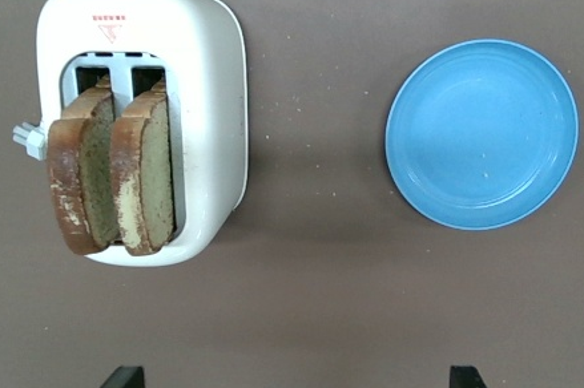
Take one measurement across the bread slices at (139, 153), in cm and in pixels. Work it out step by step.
Actual size: about 10.8 cm
Edge pixels: (136, 99), (146, 254)
Apparent size = sqrt((146 - 136)^2 + (254 - 99)^2) = 155 px
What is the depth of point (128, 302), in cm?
60.5
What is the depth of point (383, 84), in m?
0.539
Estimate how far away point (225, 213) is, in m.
0.460
